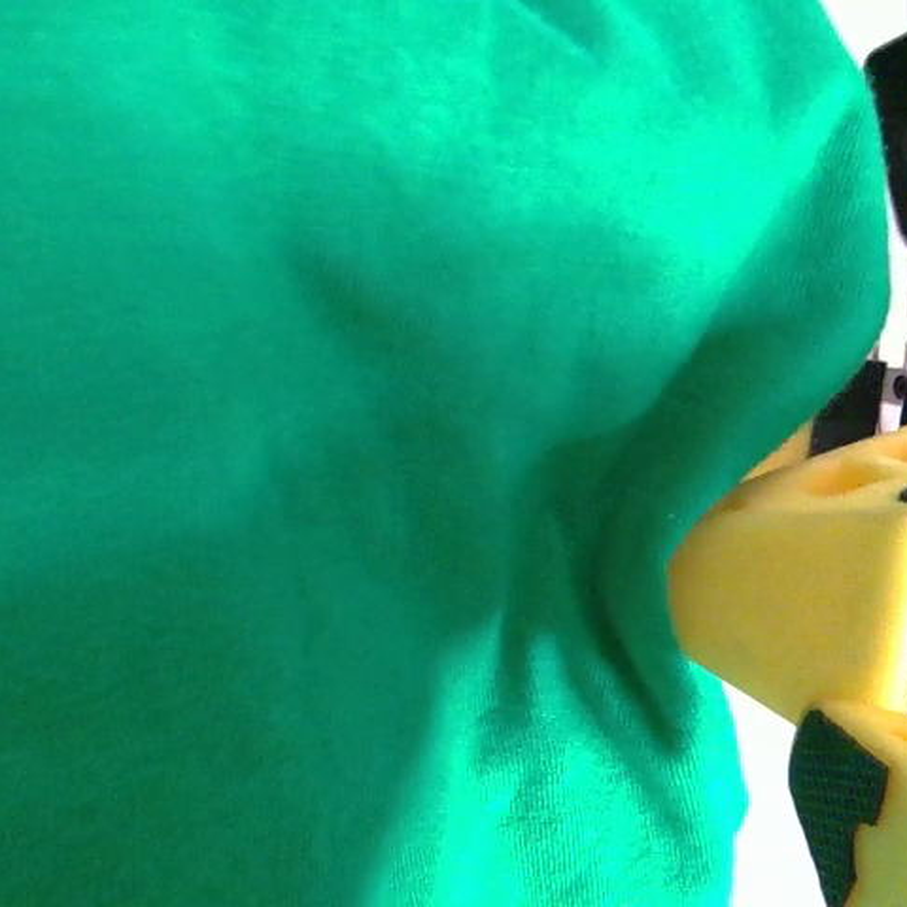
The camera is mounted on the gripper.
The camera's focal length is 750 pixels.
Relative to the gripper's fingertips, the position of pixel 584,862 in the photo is lower.
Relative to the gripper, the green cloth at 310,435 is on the left.
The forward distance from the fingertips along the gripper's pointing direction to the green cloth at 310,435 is 25 mm.
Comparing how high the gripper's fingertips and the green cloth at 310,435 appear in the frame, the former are lower.
